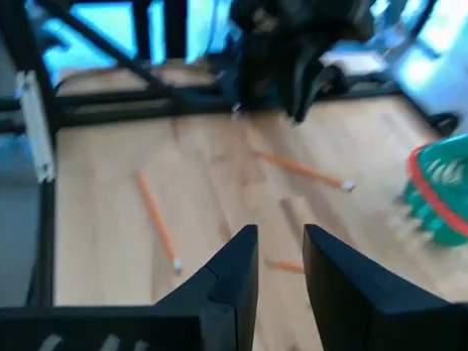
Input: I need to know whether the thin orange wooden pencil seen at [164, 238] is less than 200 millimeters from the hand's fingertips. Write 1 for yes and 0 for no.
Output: 0
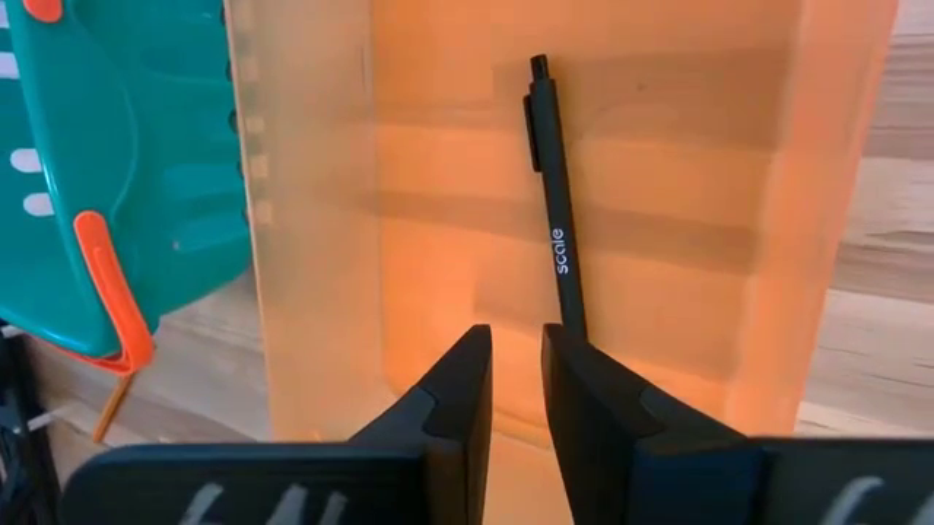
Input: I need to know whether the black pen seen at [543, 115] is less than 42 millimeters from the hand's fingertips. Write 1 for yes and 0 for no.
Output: 0
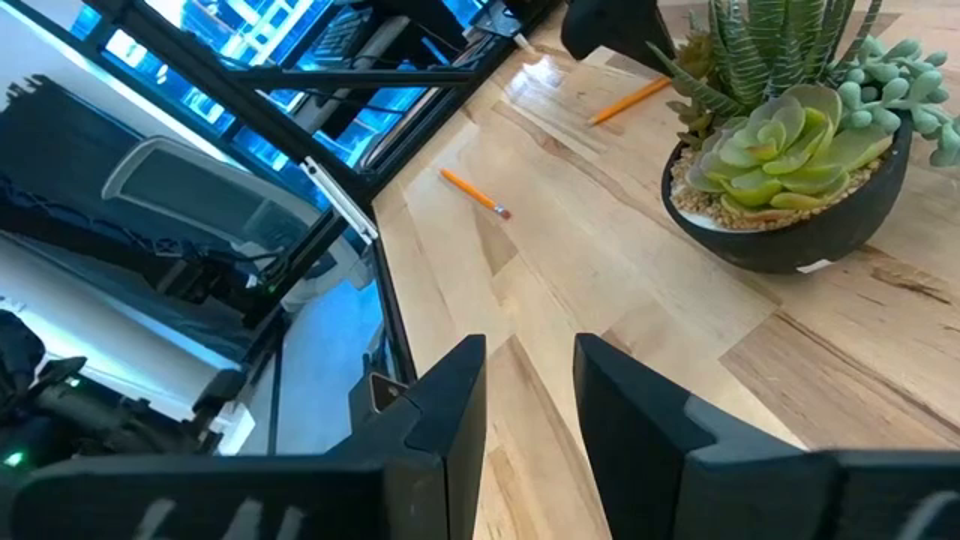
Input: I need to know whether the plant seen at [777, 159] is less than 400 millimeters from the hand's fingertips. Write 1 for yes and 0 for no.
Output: 1
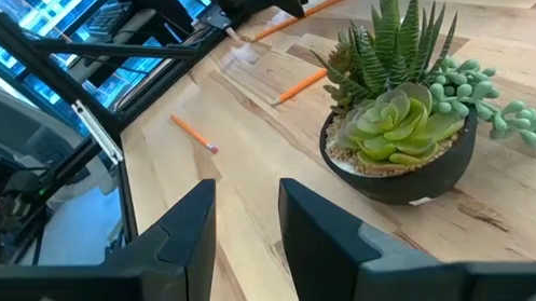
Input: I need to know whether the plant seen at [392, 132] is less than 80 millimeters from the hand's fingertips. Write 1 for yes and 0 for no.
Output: 0
